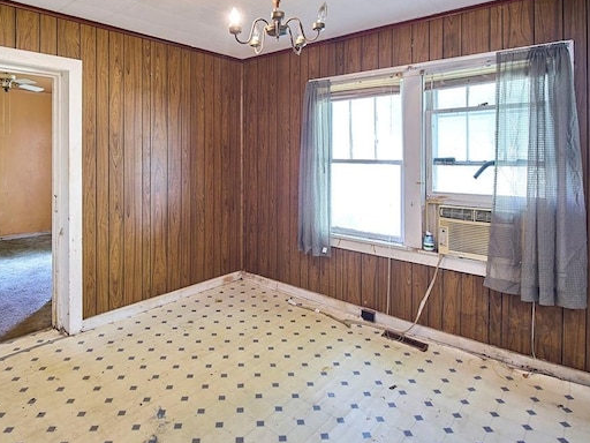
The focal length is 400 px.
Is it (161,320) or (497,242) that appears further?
(161,320)

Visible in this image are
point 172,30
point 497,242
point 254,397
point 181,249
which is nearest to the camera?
point 254,397

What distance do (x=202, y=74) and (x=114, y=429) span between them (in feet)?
11.1

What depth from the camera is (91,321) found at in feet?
11.0

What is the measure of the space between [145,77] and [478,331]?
357 cm

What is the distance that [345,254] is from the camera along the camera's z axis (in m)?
3.88

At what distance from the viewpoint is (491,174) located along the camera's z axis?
303 cm

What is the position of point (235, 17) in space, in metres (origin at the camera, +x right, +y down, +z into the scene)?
(-0.27, -0.90, 1.75)

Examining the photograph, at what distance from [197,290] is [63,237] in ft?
4.99

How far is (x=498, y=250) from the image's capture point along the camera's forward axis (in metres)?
2.91

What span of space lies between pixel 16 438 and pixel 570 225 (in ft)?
11.3

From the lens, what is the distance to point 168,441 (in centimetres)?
206

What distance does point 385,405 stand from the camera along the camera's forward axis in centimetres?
245

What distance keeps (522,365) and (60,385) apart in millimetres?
3146

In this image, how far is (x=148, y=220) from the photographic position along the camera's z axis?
3.79 m

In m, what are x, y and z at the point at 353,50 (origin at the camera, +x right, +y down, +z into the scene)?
(0.52, -1.54, 3.63)

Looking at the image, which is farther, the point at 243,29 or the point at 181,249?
the point at 181,249

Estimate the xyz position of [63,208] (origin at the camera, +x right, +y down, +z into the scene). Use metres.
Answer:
(-1.92, -0.11, 3.19)

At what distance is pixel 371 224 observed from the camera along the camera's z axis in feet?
12.2

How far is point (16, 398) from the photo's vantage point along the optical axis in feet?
7.70

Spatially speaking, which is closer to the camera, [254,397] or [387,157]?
[254,397]

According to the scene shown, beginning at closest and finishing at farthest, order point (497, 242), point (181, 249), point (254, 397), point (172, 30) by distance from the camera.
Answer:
point (254, 397), point (497, 242), point (172, 30), point (181, 249)

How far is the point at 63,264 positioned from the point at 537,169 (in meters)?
3.62
